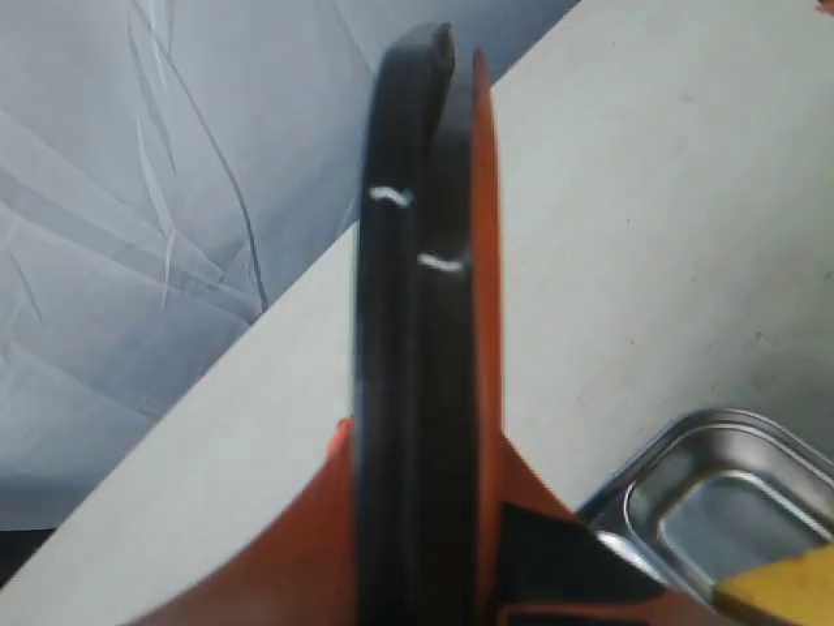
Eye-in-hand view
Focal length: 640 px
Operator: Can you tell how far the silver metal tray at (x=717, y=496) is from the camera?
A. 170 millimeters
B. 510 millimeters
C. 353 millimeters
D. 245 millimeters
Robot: C
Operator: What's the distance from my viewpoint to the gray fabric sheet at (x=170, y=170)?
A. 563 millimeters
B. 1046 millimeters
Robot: A
